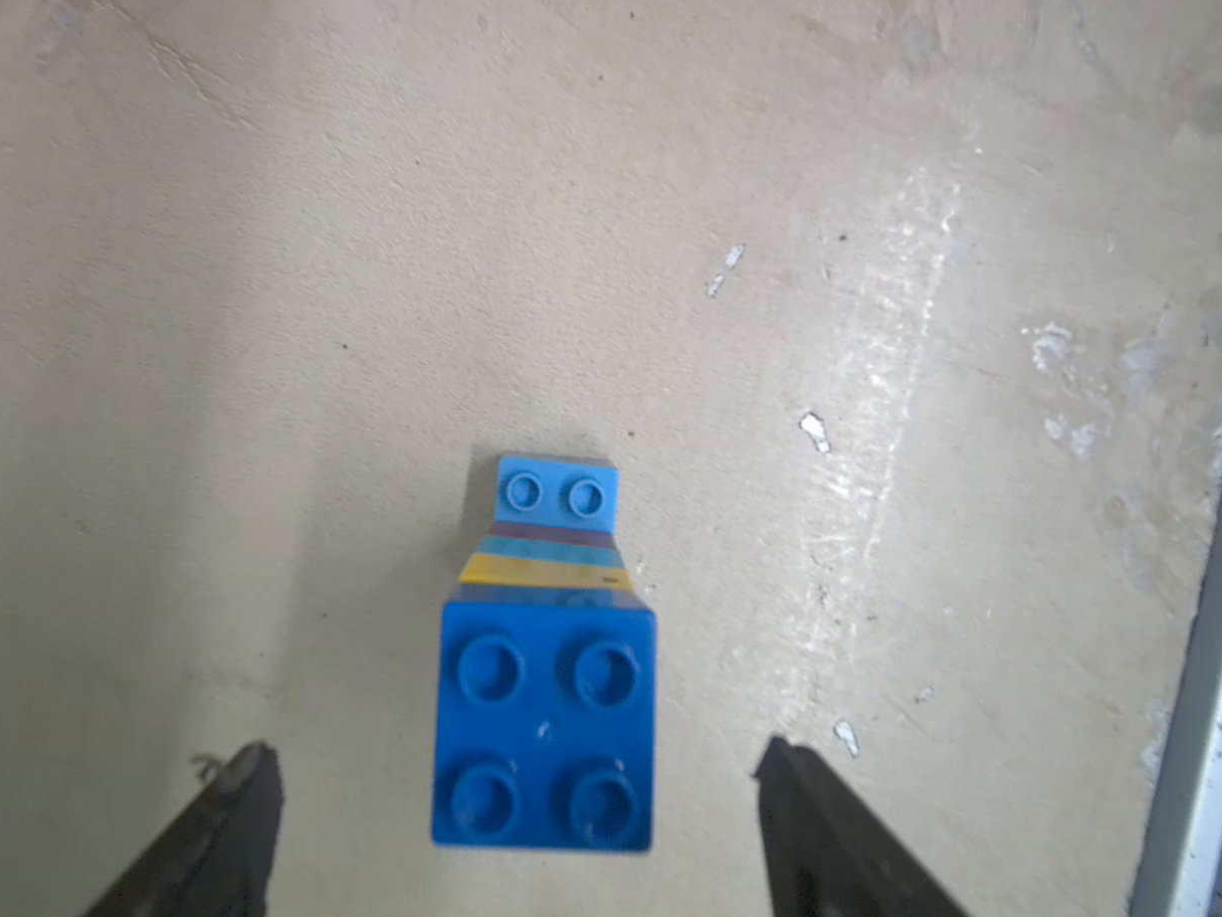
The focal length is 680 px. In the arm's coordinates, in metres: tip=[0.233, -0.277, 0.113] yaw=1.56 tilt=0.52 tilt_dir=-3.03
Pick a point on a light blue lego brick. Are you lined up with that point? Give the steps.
Light blue lego brick: at (548, 493)
Going straight down, the gripper lands at: (534, 779)
Offset right in the image ≈ -0.001 m
Offset up in the image ≈ 0.031 m
Image right, in the arm's axes = (cos(yaw), sin(yaw)) = (cos(1.56), sin(1.56)) = (0.011, 1.000)
Image up, in the arm's axes = (-sin(yaw), cos(yaw)) = (-1.000, 0.011)
Move = offset right × image right + offset up × image up = -0.001 × (0.011, 1.000) + 0.031 × (-1.000, 0.011) = (-0.031, -0.001) m
Goal = tip + move = (0.233, -0.277) + (-0.031, -0.001) = (0.202, -0.278) m
Length of the move = √((-0.031)² + (-0.001)²) = 0.031 m
Lined up (within 0.02 m)? 0.031 ≥ 0.02, so no
